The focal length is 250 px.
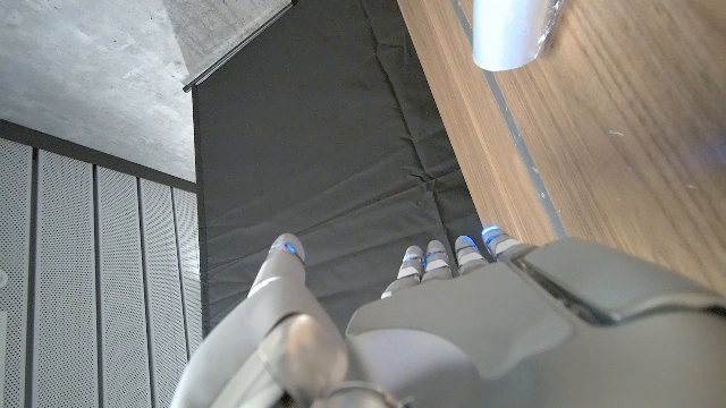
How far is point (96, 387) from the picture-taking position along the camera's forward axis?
106.5cm

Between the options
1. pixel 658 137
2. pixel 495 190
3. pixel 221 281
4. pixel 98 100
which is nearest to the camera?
pixel 658 137

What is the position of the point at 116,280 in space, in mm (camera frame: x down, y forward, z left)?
(291, 1245, 1228)

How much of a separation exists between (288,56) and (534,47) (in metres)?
0.922

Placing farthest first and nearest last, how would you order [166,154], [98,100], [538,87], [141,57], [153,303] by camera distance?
[166,154]
[153,303]
[98,100]
[141,57]
[538,87]

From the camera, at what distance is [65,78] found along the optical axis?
3.192 ft

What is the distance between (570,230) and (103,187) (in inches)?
75.05

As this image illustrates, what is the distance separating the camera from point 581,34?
0.476 feet

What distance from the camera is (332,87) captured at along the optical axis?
0.789 meters

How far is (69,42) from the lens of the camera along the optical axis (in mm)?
869

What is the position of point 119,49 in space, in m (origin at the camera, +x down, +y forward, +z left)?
(-0.569, 0.930, 0.904)

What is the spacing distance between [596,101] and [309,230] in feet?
2.204

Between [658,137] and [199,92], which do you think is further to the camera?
[199,92]

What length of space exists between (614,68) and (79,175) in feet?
6.230

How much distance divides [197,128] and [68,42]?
1.444 feet

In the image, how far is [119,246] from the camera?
1.305 metres

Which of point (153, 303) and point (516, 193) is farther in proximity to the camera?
point (153, 303)

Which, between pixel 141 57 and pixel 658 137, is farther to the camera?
pixel 141 57

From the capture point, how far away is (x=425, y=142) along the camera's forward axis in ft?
2.128

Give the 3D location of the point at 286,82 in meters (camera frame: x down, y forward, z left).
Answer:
(-0.429, 0.871, 0.270)

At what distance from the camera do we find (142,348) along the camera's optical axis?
1.256 metres

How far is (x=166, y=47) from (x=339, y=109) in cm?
77.3

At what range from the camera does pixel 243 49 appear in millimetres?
995
